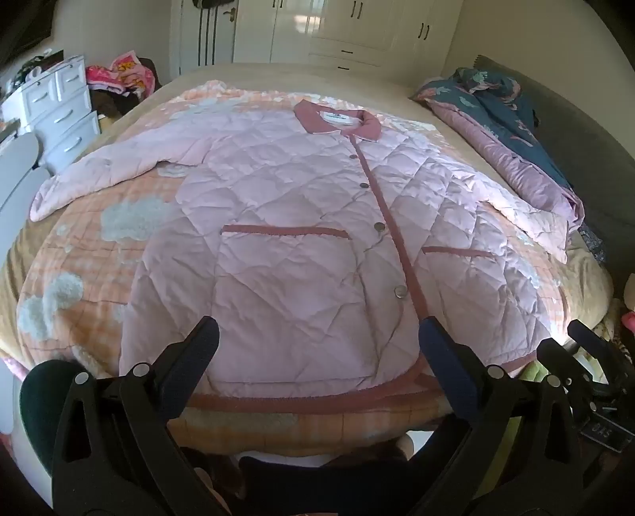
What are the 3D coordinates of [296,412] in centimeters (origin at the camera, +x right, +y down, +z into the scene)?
(-1.7, 13.3, 17.3)

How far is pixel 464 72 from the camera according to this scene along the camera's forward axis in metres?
0.98

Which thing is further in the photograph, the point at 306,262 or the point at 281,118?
the point at 281,118

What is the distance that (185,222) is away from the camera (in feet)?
0.85

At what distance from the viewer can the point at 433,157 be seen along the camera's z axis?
0.51 m

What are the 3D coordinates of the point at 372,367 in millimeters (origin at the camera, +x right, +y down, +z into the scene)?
(50, 103, 201)

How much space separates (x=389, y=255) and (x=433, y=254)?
7.0cm

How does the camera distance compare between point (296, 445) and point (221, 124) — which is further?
point (221, 124)

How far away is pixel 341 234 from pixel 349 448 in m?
0.24

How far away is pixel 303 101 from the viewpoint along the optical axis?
568mm

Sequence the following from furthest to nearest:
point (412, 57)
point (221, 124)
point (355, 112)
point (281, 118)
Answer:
1. point (412, 57)
2. point (355, 112)
3. point (281, 118)
4. point (221, 124)

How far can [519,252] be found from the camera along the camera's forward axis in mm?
389

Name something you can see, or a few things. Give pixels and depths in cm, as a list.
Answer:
- large pink quilted jacket [301, 222]: 29.3 cm

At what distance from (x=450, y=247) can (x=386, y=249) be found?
4.45 inches

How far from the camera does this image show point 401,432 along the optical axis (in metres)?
0.20

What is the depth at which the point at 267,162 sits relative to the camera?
0.37 metres

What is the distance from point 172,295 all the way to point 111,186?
1.009ft

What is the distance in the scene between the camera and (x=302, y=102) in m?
0.56
